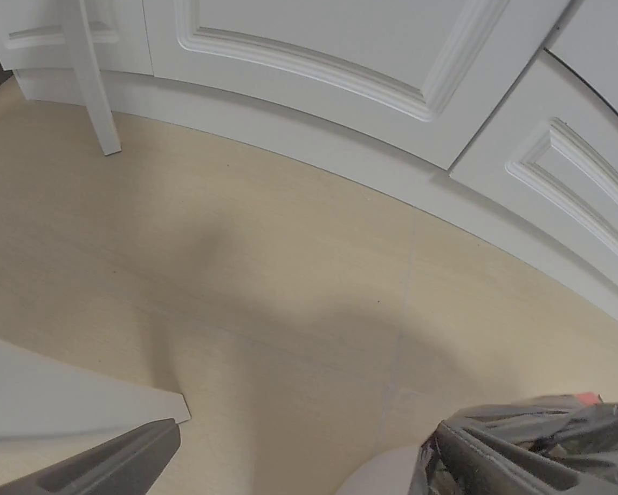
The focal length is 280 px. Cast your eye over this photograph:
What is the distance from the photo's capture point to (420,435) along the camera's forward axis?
0.243 metres

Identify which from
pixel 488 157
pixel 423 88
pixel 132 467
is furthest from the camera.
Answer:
pixel 488 157

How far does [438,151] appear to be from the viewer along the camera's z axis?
313 millimetres

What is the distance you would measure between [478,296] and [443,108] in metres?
0.248

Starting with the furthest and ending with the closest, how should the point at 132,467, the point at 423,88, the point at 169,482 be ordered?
the point at 423,88, the point at 169,482, the point at 132,467

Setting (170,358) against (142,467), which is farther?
(170,358)

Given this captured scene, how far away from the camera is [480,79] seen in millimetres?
230

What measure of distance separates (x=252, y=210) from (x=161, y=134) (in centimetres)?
20.4

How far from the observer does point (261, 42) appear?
0.878ft

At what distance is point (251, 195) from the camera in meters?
0.357

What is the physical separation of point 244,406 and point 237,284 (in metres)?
0.125

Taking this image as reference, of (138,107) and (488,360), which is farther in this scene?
(138,107)

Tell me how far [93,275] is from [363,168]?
0.361 metres

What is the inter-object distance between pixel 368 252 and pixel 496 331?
21.4cm

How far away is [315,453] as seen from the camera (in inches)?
8.57

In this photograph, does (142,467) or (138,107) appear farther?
(138,107)

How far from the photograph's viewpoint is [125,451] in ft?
0.184

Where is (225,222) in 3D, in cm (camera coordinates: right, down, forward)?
(-10.0, -3.1, 32.9)

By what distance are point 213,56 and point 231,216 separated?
19.3 cm

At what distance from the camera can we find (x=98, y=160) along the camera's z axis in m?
0.345

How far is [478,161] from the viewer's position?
0.985 ft

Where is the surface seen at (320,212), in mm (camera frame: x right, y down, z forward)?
(14, -45, 365)

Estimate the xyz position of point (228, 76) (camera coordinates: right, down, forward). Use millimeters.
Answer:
(-93, -207, 307)
